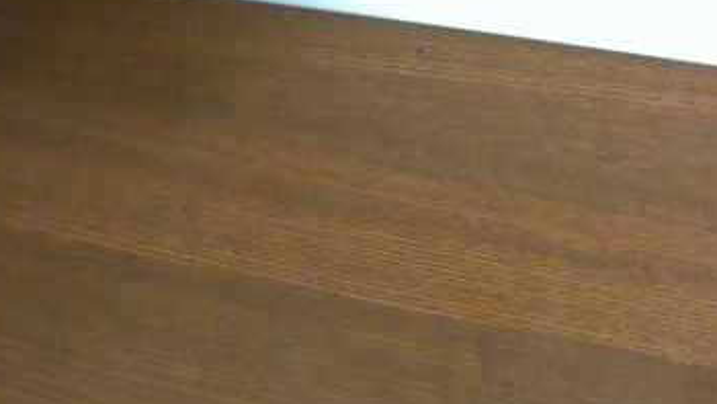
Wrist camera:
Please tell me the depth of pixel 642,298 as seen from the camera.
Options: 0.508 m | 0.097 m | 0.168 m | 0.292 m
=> 0.292 m
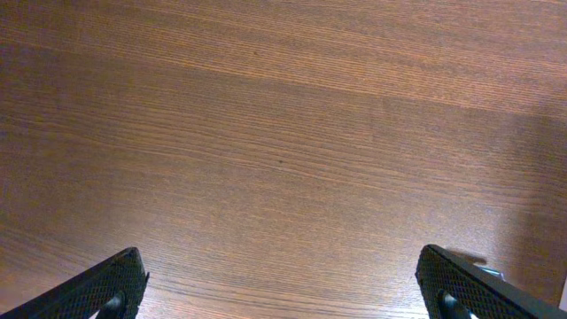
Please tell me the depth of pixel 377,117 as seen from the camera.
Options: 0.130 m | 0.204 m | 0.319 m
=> 0.319 m
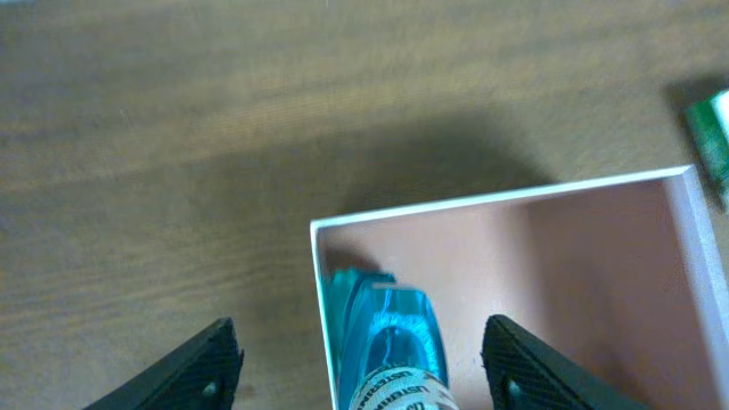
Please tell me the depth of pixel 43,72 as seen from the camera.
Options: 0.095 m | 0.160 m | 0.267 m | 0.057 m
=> 0.267 m
